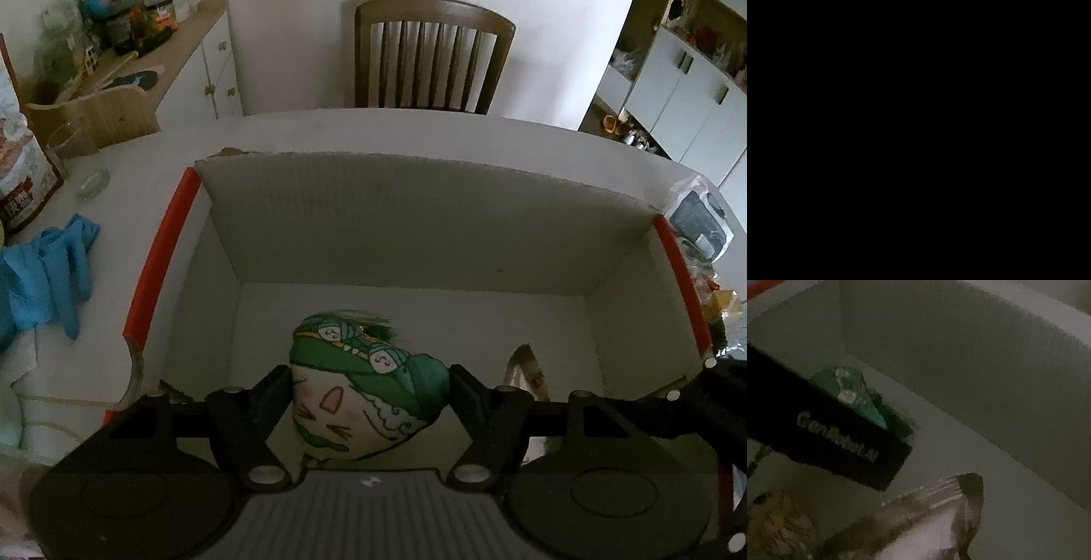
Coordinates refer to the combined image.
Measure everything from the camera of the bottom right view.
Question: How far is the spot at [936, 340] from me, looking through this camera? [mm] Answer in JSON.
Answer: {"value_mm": 243}

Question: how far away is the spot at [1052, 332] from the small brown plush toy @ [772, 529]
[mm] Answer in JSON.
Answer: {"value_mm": 181}

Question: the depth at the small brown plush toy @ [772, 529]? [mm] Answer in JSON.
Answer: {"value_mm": 184}

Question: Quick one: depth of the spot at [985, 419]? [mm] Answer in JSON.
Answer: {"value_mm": 252}

